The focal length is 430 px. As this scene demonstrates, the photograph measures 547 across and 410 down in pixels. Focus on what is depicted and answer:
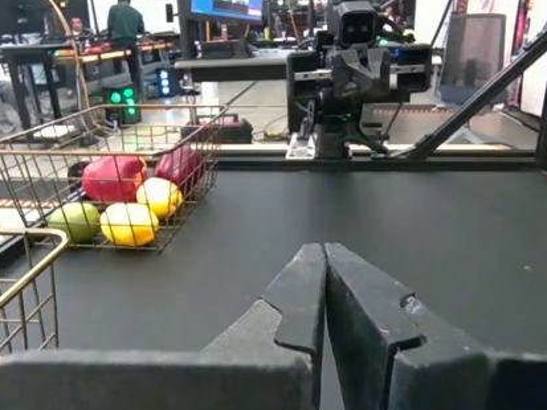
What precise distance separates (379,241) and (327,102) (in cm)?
30.4

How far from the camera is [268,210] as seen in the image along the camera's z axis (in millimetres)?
563

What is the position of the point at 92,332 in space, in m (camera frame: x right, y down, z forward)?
(-0.150, 0.105, 0.359)

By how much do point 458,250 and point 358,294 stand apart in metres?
0.415

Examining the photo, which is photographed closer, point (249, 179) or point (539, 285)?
point (539, 285)

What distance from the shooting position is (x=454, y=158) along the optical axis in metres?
0.722

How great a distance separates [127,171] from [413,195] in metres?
0.391

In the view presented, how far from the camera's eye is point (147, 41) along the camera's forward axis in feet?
13.724

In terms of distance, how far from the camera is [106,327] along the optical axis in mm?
365

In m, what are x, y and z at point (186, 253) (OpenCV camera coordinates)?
(-0.095, 0.052, 0.472)

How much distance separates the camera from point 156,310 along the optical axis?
15.06 inches

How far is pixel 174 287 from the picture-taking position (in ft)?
1.358

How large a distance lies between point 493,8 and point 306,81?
361.3 centimetres

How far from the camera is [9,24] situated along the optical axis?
3.436 m

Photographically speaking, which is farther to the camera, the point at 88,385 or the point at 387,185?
the point at 387,185

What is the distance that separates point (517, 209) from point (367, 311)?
1.798 ft

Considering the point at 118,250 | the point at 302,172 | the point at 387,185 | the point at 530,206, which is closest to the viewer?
the point at 118,250

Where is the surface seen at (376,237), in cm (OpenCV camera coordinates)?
(11.8, 3.7, 48.6)

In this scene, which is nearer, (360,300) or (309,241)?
(360,300)

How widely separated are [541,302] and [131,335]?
348mm

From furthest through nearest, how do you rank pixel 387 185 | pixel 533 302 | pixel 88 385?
pixel 387 185
pixel 533 302
pixel 88 385

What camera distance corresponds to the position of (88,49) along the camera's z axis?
3654 mm

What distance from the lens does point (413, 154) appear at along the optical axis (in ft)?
2.378
